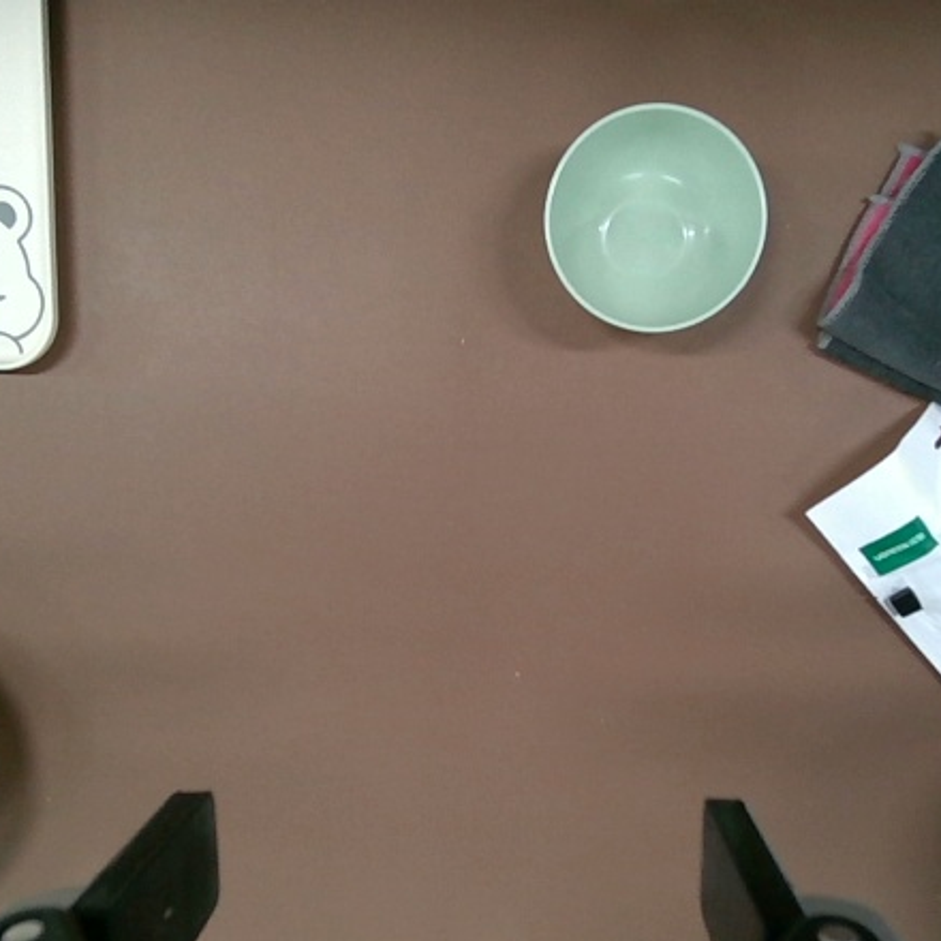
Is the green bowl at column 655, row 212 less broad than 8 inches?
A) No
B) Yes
B
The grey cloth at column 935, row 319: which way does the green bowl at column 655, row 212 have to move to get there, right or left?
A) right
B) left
A
